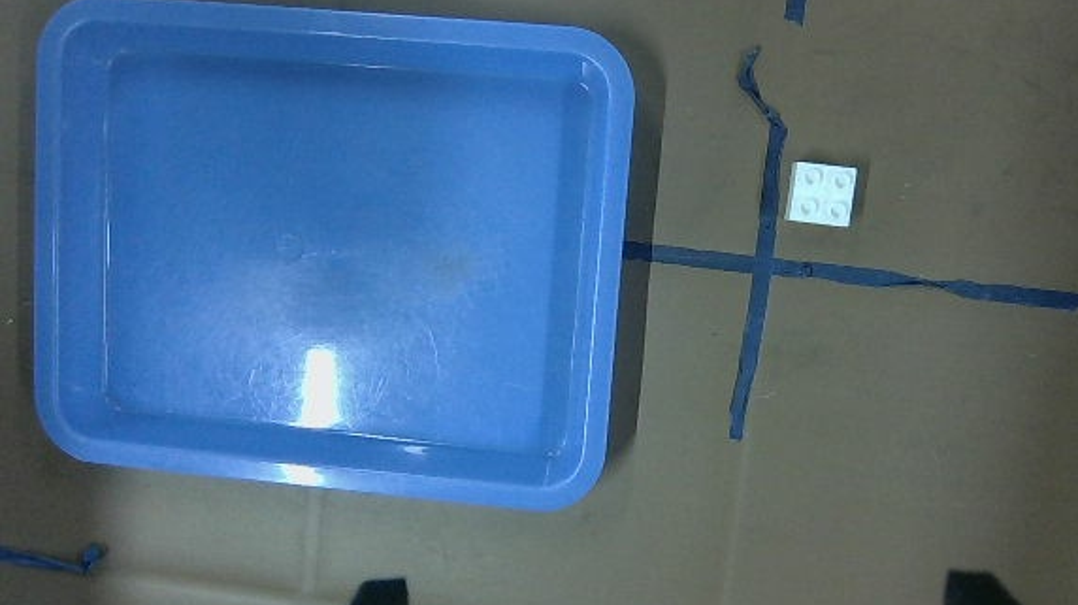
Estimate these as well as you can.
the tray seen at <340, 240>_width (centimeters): 33.5
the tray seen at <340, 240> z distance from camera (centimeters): 51.1
